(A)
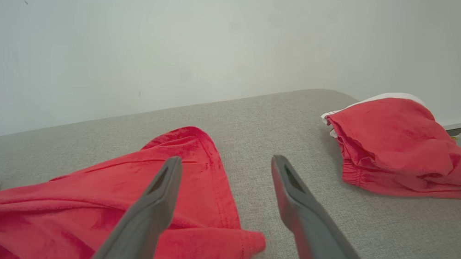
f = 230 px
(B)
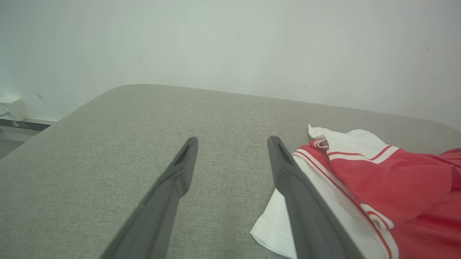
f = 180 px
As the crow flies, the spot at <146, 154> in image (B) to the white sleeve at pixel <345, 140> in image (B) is 0.302m.
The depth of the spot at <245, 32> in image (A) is 0.597m.
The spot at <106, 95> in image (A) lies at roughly 0.615m from the camera.
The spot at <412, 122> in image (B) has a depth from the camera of 0.452m.
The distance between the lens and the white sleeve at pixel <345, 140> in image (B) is 0.274m.
